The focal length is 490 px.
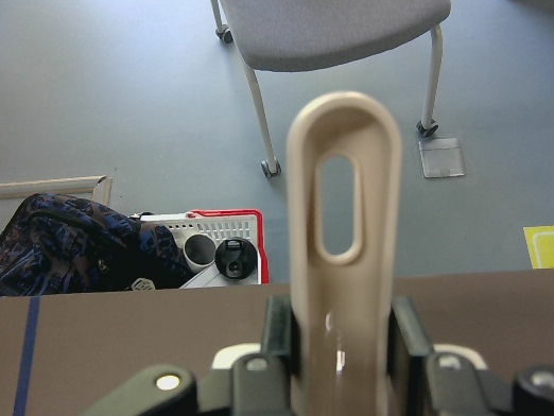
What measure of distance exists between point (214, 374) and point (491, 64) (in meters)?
1.689

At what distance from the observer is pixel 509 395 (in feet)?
0.338

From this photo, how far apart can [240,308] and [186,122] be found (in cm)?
124.3

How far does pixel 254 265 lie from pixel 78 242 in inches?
14.46

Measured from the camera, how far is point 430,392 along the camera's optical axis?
0.315 feet

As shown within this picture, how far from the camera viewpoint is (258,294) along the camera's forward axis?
421mm

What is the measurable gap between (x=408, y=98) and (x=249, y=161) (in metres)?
0.536

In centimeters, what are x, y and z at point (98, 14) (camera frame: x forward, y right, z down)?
(183.9, -65.2, -70.8)

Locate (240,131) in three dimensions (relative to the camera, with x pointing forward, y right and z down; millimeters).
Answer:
(1544, -114, -240)

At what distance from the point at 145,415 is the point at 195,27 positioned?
5.971 feet

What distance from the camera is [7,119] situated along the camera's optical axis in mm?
1665

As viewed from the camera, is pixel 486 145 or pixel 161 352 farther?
pixel 486 145

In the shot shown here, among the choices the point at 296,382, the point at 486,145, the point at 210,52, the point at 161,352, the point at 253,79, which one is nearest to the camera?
the point at 296,382

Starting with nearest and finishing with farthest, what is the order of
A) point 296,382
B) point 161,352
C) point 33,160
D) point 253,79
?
point 296,382 < point 161,352 < point 253,79 < point 33,160

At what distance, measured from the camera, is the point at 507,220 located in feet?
4.377

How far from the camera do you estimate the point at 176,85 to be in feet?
5.419

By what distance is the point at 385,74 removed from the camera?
1578 mm

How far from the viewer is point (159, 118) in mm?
1600

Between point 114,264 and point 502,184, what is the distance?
3.475 feet

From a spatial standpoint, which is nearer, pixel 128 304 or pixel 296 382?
pixel 296 382

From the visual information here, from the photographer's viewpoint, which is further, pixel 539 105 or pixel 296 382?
pixel 539 105

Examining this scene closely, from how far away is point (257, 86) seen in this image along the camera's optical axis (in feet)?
3.740

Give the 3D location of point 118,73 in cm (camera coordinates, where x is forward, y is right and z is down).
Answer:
(170.0, -53.6, -45.5)
